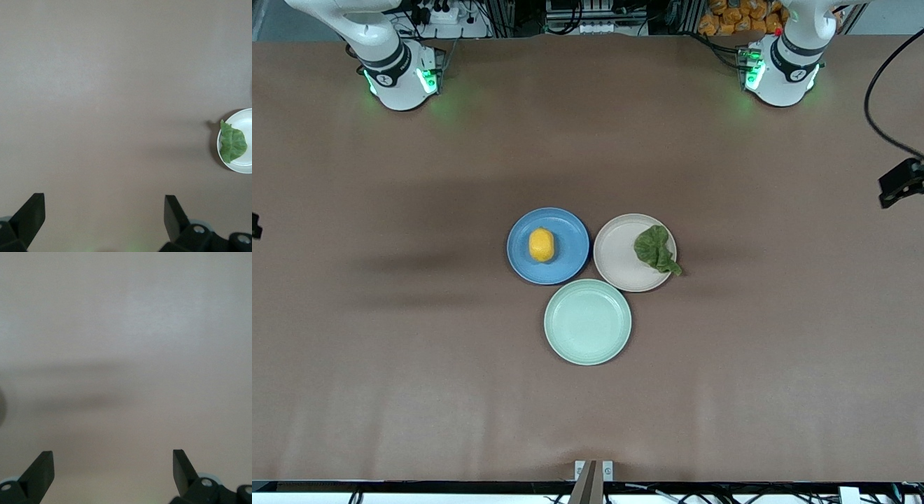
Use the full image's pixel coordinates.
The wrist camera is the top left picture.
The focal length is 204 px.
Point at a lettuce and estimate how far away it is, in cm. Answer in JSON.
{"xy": [233, 143], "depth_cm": 60.7}
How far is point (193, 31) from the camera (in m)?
0.577
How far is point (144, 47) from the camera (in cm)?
59.1
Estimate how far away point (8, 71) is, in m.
0.620
